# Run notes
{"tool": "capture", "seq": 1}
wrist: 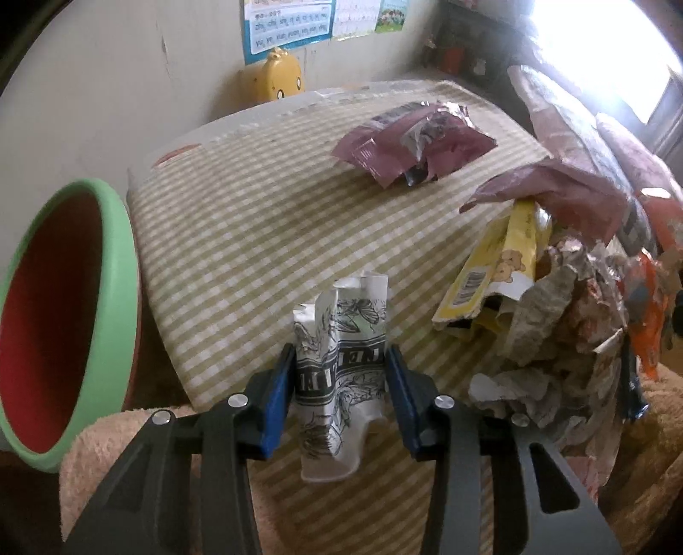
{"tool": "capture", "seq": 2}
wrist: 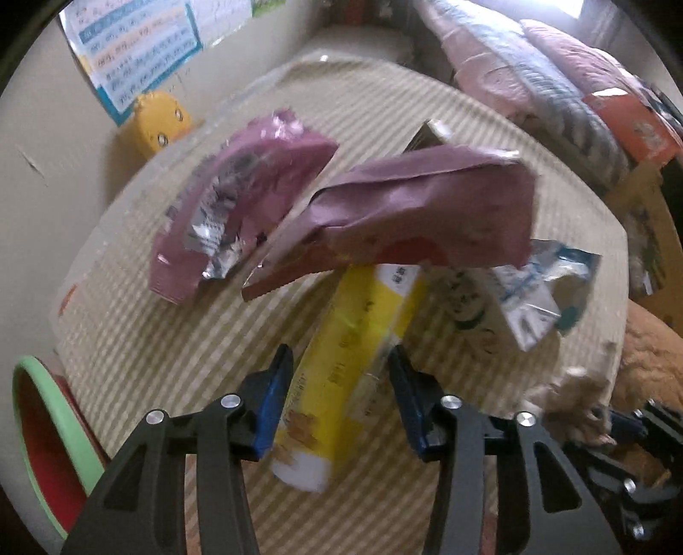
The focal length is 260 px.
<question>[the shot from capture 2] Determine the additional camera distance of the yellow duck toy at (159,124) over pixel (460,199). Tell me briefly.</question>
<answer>by 11.9 inches</answer>
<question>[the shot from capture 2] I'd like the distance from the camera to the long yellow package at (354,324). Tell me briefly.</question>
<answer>Close to 4.2 inches.</answer>
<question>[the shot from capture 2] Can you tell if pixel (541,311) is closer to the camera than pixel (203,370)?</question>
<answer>yes</answer>
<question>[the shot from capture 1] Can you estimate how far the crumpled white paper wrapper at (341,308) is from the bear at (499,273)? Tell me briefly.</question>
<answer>Looks like 2.9 inches.</answer>
